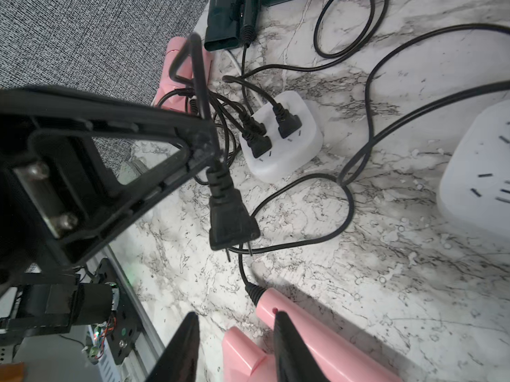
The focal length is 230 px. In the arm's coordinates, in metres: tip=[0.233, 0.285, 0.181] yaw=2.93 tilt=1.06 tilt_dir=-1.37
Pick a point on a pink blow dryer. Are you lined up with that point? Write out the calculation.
Pink blow dryer: at (332, 355)
Going straight down, the gripper lands at: (341, 324)
Gap right in the picture ≈ -0.004 m
Gap up in the picture ≈ -0.020 m
Picture right, in the arm's axes = (cos(yaw), sin(yaw)) = (cos(2.93), sin(2.93)) = (-0.978, 0.210)
Picture up, in the arm's axes = (-sin(yaw), cos(yaw)) = (-0.210, -0.978)
Move = gap right × picture right + gap up × picture up = -0.004 × (-0.978, 0.210) + (-0.020) × (-0.210, -0.978) = (0.008, 0.019) m
Goal = tip + move = (0.233, 0.285) + (0.008, 0.019) = (0.241, 0.304) m
Distance to move = √(0.008² + 0.019²) = 0.021 m
Lined up (within 0.02 m)? 0.021 ≥ 0.02, so no
